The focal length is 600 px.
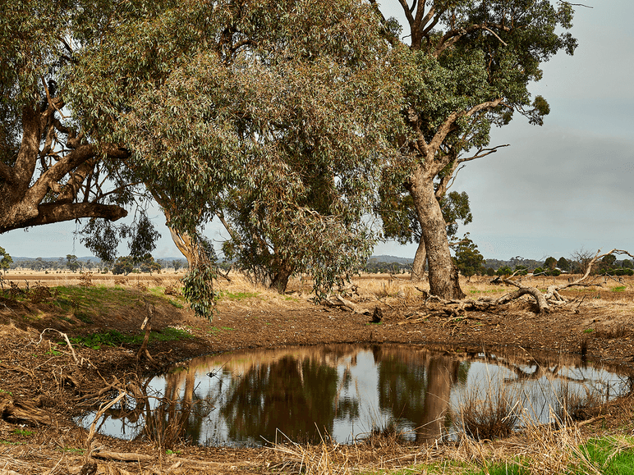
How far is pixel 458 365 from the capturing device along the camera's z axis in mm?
15782

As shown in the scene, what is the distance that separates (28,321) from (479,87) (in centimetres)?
1793

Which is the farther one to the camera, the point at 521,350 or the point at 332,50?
the point at 521,350

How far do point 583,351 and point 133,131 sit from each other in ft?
42.7

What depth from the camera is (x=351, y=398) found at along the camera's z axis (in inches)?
478

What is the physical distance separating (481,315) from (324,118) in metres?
13.5

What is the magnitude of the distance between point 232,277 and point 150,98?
16924 millimetres

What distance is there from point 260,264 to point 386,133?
4.72 meters

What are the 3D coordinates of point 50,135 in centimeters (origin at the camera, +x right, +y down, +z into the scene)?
(-609, -232, 1358)

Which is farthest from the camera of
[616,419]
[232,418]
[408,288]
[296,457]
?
[408,288]

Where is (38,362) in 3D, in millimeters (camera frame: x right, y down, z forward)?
(-5731, 2566, 11989)

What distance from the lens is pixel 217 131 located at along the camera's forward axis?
34.9 feet

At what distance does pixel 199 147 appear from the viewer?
1061 cm

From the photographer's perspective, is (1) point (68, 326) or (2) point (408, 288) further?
(2) point (408, 288)

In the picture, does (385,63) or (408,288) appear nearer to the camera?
(385,63)

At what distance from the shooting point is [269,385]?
13.5 meters

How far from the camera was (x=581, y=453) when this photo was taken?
5452 mm

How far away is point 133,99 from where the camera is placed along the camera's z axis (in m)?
11.3

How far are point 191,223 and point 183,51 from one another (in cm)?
372

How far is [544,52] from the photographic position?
26311 mm

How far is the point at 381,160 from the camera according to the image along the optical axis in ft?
45.4

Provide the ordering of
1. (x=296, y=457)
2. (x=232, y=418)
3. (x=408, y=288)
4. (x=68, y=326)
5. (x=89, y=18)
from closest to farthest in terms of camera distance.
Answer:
(x=296, y=457), (x=232, y=418), (x=89, y=18), (x=68, y=326), (x=408, y=288)

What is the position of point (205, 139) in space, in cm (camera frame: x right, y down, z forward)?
(-196, -170, 1056)
